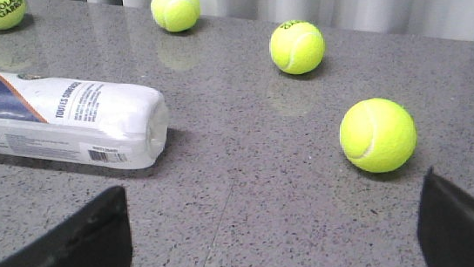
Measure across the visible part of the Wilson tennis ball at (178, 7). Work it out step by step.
Physical size ≈ 6.8 cm
Edge pixels: (151, 7), (199, 7)
Apparent size = 199 − 151 = 48 px
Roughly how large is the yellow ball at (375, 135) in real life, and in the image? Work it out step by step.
Physical size ≈ 6.7 cm
Edge pixels: (340, 135), (416, 135)
Apparent size = 416 − 340 = 76 px
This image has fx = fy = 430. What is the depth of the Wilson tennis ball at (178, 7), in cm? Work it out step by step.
Depth = focal length × physical size / apparent size = 430 × 6.8 / 48 = 60.9 cm
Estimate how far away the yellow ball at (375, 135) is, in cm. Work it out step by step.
Depth = focal length × physical size / apparent size = 430 × 6.7 / 76 = 37.9 cm
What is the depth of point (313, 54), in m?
0.515
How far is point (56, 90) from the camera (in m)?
0.372
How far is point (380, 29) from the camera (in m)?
0.663
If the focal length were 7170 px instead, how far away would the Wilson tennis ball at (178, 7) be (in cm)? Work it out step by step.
Depth = focal length × physical size / apparent size = 7170 × 6.8 / 48 = 1015.8 cm
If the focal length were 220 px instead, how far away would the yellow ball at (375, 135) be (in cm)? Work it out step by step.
Depth = focal length × physical size / apparent size = 220 × 6.7 / 76 = 19.4 cm
